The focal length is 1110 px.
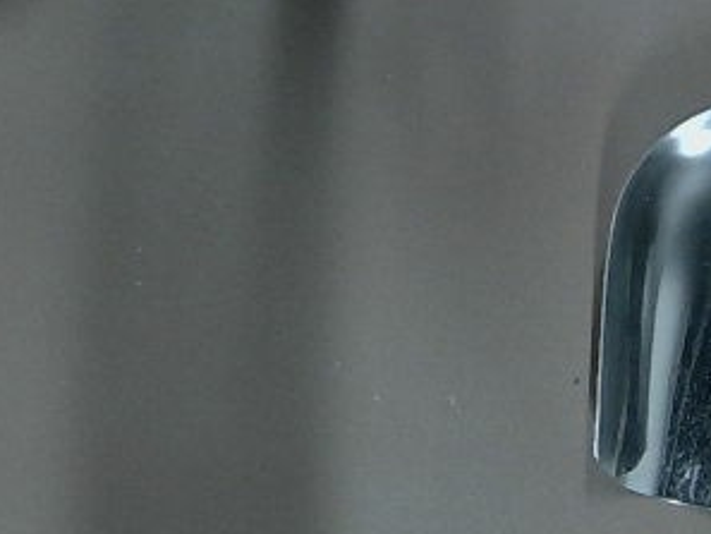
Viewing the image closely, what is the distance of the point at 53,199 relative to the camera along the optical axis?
0.414 m

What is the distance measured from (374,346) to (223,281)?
0.060m

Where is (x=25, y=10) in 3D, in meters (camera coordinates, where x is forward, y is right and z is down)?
(0.413, -0.121, -0.095)

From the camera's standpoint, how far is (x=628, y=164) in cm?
39.8

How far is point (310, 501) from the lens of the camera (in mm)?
409

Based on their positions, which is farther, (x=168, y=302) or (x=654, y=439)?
(x=168, y=302)

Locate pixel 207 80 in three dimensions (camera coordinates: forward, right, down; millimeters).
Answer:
(409, -54, -69)

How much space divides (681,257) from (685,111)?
0.205 feet

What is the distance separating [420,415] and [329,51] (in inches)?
5.39

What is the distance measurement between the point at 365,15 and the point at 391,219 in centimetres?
7.6

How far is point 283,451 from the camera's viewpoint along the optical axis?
409 mm

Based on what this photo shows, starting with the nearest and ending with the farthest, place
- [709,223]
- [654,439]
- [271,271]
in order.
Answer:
[709,223], [654,439], [271,271]

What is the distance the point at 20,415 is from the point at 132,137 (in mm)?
108

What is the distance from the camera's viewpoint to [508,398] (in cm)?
40.2

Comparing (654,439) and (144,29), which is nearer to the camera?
(654,439)

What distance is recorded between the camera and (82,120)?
16.24 inches

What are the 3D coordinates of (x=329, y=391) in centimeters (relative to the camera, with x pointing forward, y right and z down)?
(40.8, -0.9, 4.5)

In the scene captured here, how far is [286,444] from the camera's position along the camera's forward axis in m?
0.409

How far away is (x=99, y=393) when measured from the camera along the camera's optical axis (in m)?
0.414

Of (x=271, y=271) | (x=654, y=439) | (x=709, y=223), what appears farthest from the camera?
(x=271, y=271)

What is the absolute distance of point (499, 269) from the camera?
1.318 feet

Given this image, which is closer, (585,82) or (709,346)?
(709,346)

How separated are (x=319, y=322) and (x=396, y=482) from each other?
0.064 metres
